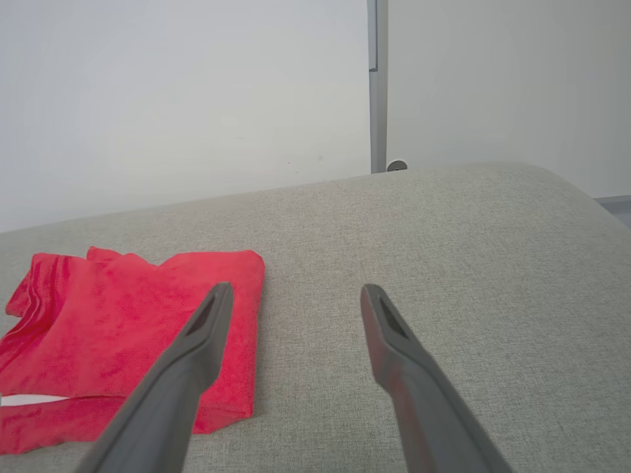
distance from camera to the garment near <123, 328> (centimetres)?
22.7cm.
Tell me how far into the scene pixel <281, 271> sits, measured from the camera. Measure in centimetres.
32.2cm.
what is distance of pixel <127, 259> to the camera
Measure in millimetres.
274mm.
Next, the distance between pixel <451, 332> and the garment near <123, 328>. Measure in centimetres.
24.7cm.
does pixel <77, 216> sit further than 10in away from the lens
Yes.
